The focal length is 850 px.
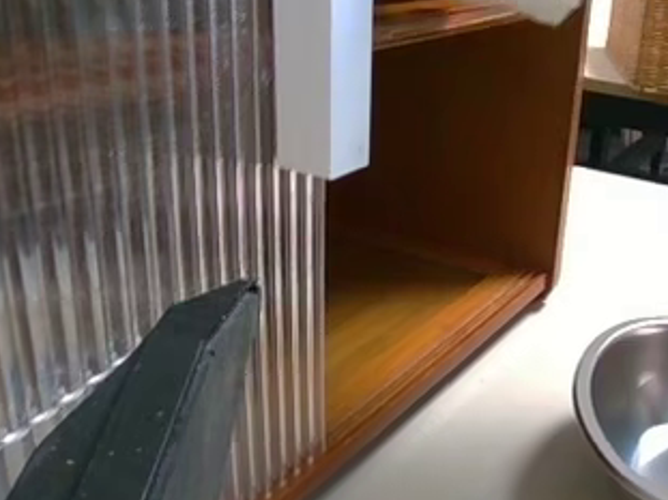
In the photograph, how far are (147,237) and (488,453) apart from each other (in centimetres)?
19.1

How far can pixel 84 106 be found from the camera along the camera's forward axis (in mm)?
198

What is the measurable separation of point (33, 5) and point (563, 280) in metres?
0.385

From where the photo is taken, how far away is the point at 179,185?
22.7 centimetres

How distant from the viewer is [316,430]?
0.310 metres

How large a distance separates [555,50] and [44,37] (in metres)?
0.286

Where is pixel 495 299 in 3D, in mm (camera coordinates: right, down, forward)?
(83, 26, 432)

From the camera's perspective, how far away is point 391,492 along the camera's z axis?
12.90 inches

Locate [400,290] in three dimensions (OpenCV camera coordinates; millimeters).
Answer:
(36, 21, 445)

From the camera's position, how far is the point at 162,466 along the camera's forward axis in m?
0.073

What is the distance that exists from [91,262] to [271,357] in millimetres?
82

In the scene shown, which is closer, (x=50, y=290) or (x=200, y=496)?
(x=200, y=496)

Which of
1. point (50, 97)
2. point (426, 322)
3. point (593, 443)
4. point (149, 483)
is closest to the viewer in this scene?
point (149, 483)

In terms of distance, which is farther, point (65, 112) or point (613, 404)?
point (613, 404)

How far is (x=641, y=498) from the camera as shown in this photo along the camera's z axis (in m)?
0.274

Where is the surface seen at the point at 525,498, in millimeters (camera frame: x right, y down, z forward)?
(75, 98, 323)

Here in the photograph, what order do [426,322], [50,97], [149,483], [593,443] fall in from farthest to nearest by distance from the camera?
[426,322]
[593,443]
[50,97]
[149,483]

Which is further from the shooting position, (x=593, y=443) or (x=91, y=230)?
(x=593, y=443)

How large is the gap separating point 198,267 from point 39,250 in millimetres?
50

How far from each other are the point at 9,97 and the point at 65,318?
5.3 cm

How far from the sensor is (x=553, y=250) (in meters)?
0.455

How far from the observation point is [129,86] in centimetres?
20.7

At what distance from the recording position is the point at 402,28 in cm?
29.7
